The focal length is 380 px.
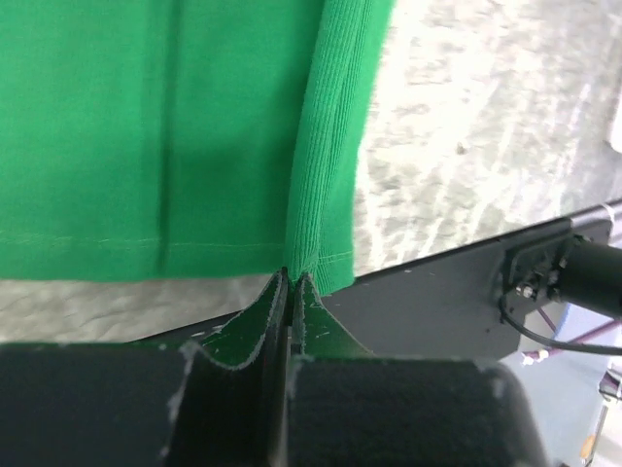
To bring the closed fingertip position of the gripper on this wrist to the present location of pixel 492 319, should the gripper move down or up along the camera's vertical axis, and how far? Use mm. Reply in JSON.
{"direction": "down", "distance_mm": 56}

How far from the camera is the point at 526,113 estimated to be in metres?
0.289

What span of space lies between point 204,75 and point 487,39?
0.630ft

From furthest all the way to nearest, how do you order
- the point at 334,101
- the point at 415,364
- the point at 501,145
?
the point at 501,145
the point at 334,101
the point at 415,364

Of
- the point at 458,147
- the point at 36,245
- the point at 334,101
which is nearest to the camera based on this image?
the point at 36,245

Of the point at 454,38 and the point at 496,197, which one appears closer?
the point at 454,38

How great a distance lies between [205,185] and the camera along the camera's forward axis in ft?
0.537

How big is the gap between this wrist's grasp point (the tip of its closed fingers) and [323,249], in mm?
43

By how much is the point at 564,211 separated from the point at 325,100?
32.2 cm

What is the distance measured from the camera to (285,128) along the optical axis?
0.173 meters

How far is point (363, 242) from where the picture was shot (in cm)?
22.9

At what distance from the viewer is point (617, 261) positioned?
327 mm

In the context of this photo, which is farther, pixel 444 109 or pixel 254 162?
pixel 444 109

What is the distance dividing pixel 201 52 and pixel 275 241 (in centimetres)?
8.8

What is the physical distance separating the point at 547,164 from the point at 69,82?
1.149 ft

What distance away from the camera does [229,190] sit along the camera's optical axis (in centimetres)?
16.9

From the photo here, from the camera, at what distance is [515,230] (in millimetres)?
324

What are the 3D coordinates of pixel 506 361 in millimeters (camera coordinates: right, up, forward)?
(196, -125, 376)

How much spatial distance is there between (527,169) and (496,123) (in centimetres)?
6.5

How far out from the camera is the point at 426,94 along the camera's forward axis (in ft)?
0.739

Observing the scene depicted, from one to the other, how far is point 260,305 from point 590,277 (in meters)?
0.348

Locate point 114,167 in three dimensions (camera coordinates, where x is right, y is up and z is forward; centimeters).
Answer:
(-7.3, 2.6, 14.2)

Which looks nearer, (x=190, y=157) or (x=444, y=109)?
(x=190, y=157)

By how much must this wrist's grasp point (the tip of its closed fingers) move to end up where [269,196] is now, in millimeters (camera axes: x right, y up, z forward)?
(-13, 36, 29)

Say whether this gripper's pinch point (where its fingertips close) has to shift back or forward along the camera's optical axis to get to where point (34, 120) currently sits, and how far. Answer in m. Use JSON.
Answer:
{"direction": "back", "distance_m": 0.022}

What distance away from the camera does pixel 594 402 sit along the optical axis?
0.605 metres

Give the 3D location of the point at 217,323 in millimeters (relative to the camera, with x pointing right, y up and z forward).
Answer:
(-45, -43, 187)
